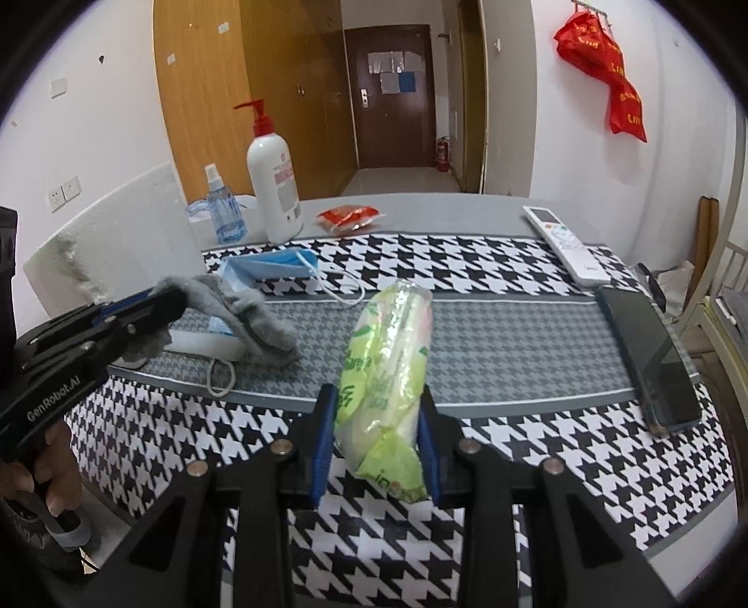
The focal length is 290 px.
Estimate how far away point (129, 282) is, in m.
0.194
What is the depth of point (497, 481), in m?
0.060
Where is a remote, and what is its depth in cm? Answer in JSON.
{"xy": [561, 243], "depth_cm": 27.5}
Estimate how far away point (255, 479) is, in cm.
6.2
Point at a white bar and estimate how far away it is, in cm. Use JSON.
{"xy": [205, 343], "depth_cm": 21.9}
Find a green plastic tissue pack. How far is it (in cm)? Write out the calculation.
Pixel: (387, 346)
Opposite edges: (338, 390), (423, 392)
Apparent size = √((423 − 338)² + (392 − 390)²) = 85 px
Physical size ≈ 3.3 cm
Distance = focal length × physical size / apparent size = 290 × 3.3 / 85 = 11.3 cm
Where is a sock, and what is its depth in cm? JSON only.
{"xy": [262, 322], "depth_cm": 16.7}
